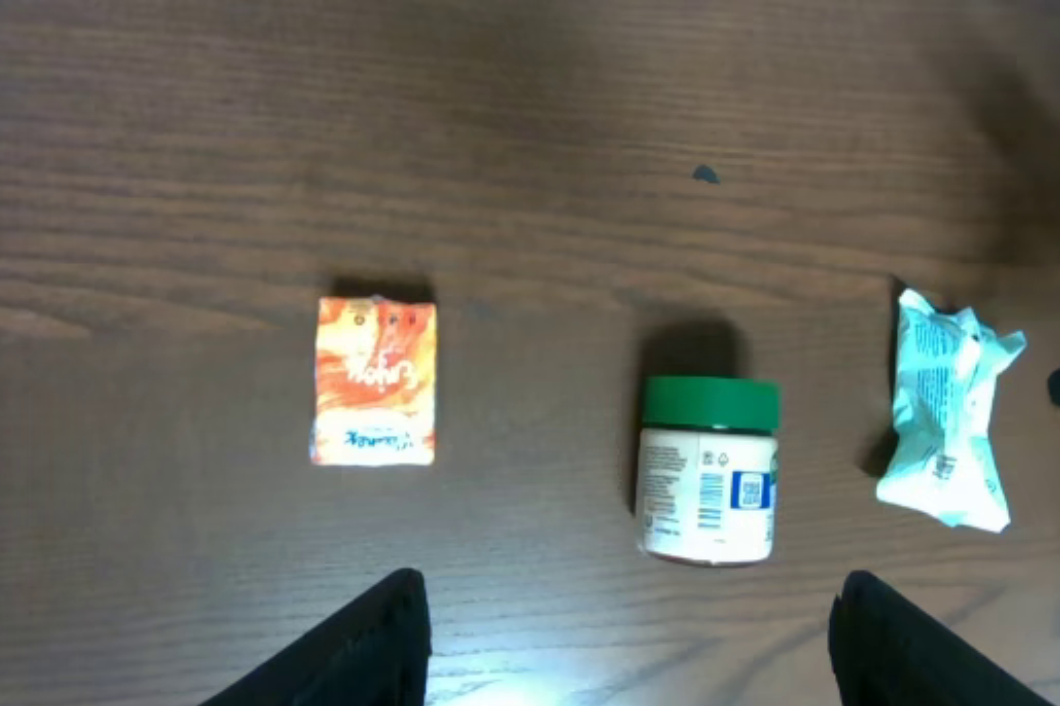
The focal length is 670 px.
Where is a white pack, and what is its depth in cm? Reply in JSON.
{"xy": [954, 357], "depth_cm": 38.2}
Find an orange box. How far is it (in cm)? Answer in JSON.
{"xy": [377, 336], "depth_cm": 29.9}
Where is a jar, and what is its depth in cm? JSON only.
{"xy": [707, 476], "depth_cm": 29.7}
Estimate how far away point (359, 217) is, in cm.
32.7
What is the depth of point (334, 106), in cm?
32.6
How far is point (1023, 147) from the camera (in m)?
0.433
